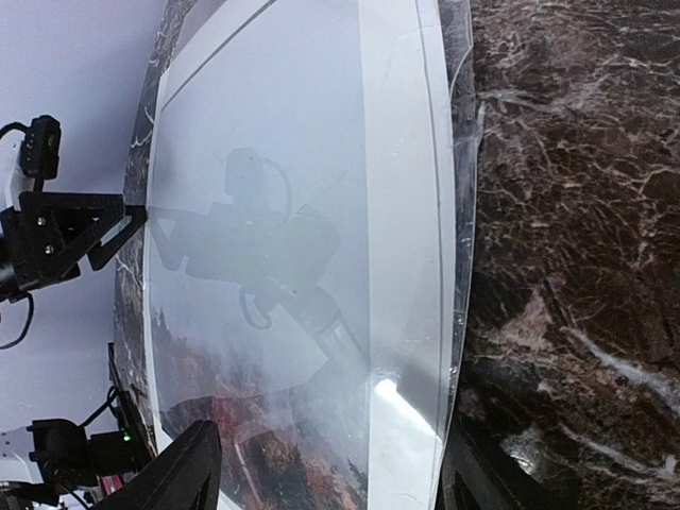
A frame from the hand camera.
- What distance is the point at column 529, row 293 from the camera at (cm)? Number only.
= 8.2
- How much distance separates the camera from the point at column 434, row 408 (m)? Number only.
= 0.099
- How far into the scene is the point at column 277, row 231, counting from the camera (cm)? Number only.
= 15.7
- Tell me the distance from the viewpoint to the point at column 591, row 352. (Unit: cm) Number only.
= 6.9
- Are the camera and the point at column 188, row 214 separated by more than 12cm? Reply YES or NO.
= YES.
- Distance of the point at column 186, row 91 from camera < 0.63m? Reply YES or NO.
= YES.
